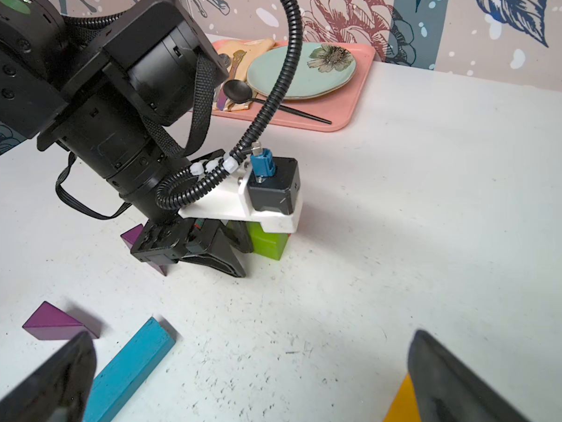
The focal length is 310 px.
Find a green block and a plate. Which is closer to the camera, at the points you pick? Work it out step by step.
Green block: pixel (268, 243), depth ≈ 32.0 cm
Plate: pixel (327, 64), depth ≈ 59.0 cm
Compare the depths: 32.0 < 59.0
Answer: green block
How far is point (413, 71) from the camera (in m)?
0.554
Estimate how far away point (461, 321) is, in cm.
26.4
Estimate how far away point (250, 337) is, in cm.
28.2
